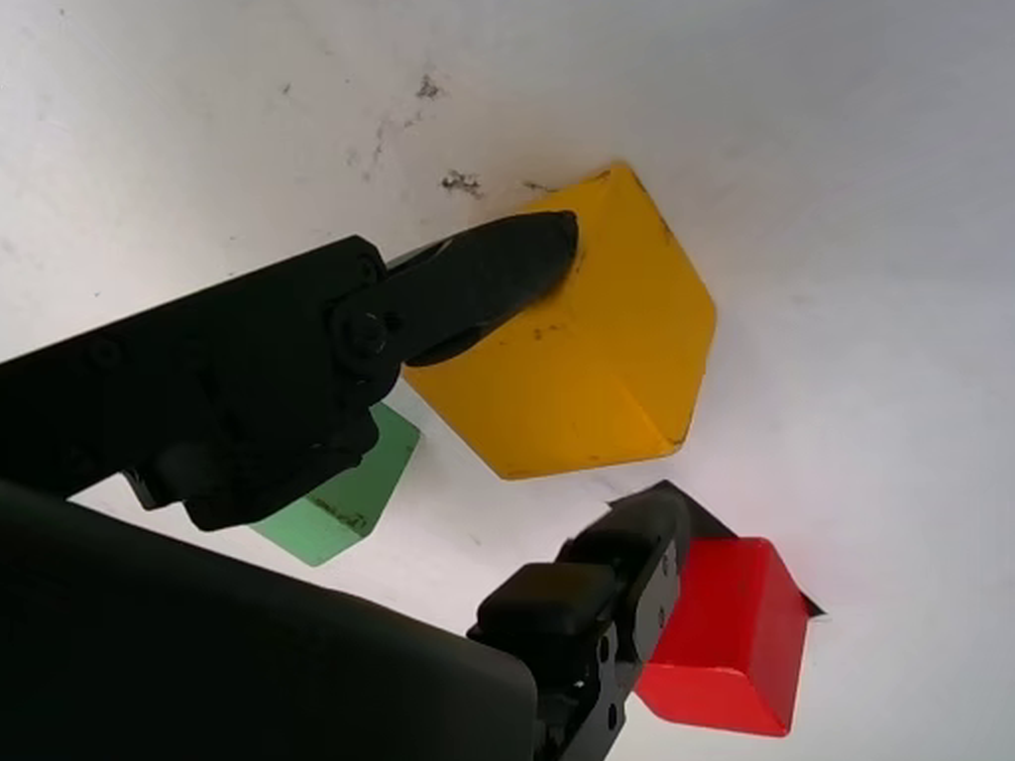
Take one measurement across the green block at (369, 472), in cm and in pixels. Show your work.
Real size: about 6.4 cm
Edges: (287, 552), (416, 427)
Size in the image = sqrt((416 - 287)^2 + (552 - 427)^2) = 180 px
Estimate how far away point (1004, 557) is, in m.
0.22
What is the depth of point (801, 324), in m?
0.18
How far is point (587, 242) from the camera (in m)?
0.15
